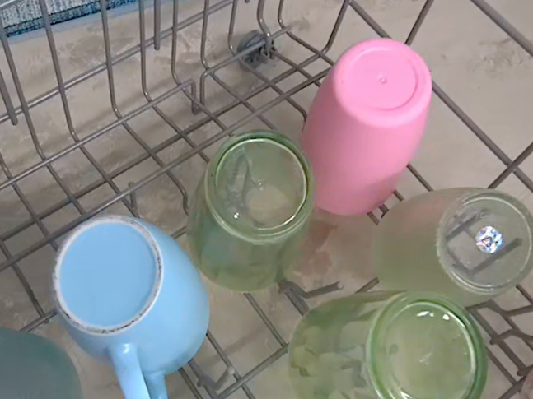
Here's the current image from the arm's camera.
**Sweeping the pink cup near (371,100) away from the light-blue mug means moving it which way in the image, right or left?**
Right

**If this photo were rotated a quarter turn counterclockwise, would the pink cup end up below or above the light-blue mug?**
Above

